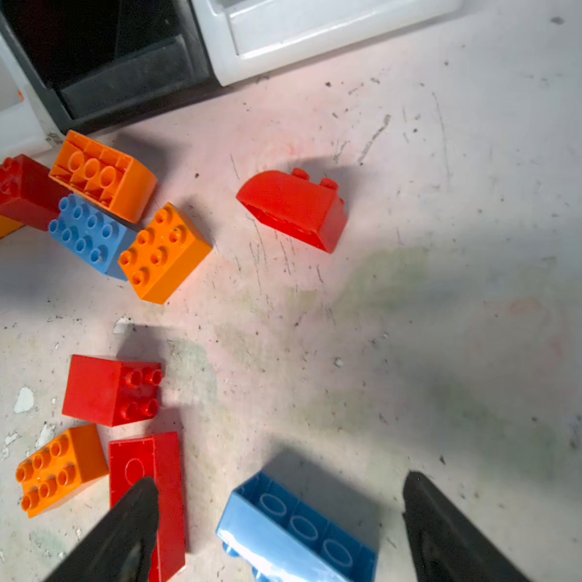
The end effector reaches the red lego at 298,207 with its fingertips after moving 0.011 meters right, 0.056 meters up and 0.093 meters forward.
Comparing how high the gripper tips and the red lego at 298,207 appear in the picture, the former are lower.
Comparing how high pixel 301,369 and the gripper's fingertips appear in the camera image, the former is higher.
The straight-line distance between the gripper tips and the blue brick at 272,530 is 0.054 meters.
